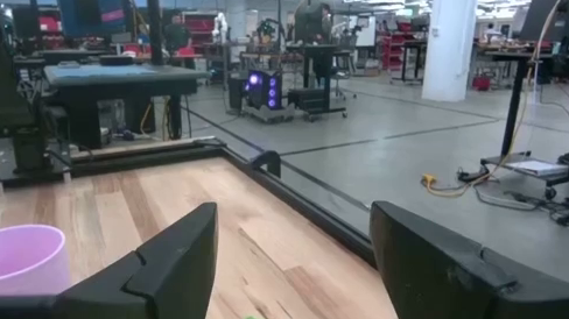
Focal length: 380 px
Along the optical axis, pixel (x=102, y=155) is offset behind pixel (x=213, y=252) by 67 cm.
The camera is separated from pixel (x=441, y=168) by 338 cm.
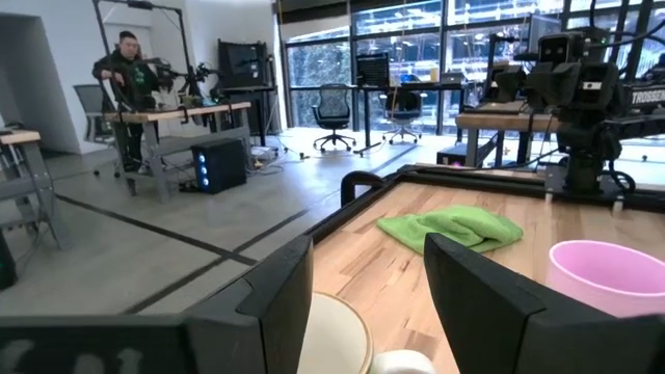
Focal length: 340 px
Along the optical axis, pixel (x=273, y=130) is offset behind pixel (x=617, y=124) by 516 cm.
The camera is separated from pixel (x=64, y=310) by 175 cm.
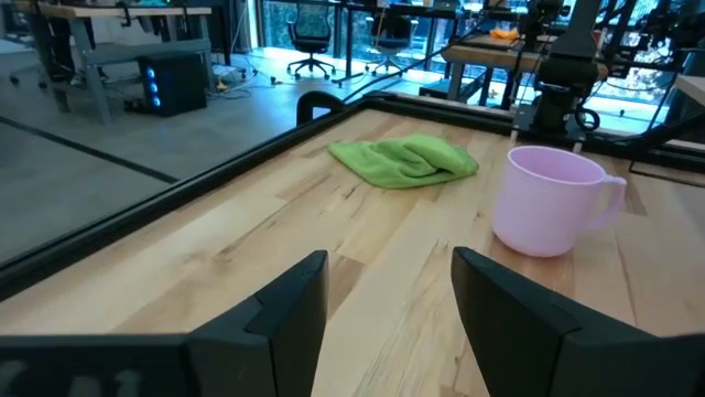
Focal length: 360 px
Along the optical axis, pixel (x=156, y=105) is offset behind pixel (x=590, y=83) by 253 cm.
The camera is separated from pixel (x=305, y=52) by 474 cm.
